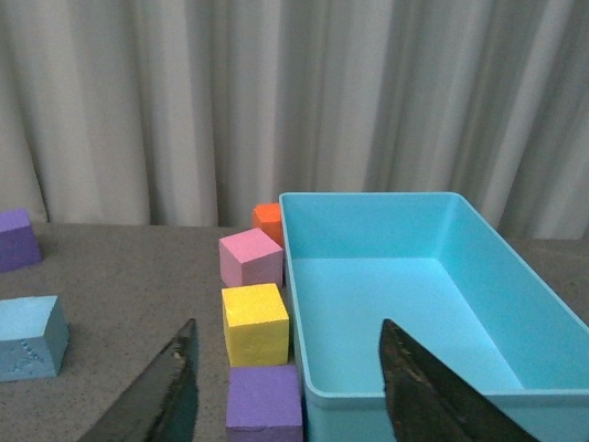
- closer to fingertips, the yellow cube @ column 255, row 324 vs the purple cube @ column 266, row 414: the purple cube
